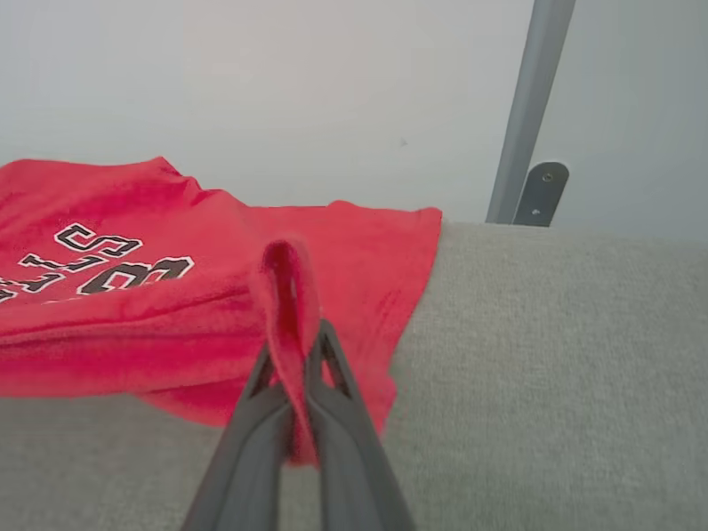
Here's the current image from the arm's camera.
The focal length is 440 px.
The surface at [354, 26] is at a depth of 0.430 m.
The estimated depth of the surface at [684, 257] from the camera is 0.328 m.
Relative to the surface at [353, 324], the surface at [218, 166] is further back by 0.288 m.
